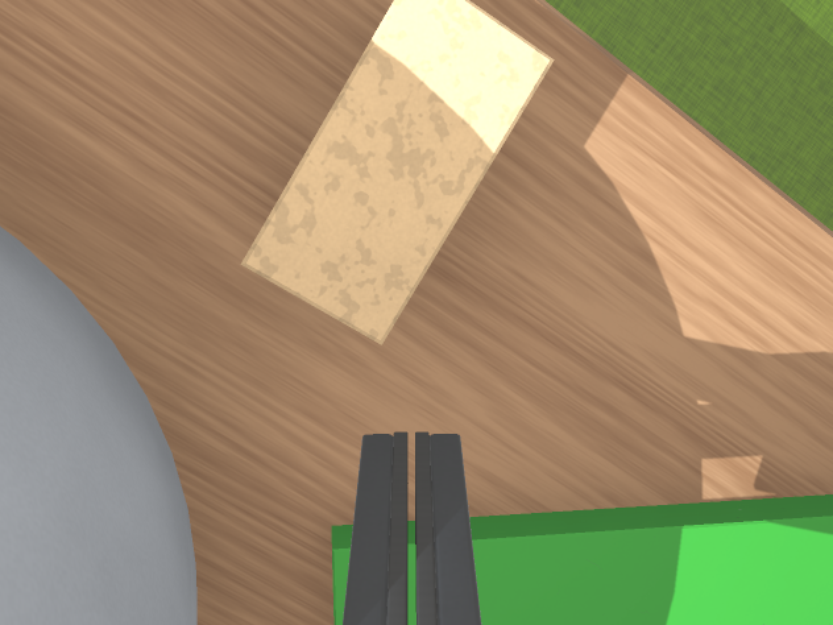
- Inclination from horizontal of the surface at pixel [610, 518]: 90 deg
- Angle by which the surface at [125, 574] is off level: 84 deg
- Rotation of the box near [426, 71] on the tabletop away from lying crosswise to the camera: 59 deg
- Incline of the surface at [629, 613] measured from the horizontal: 0 deg
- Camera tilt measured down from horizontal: 78 deg
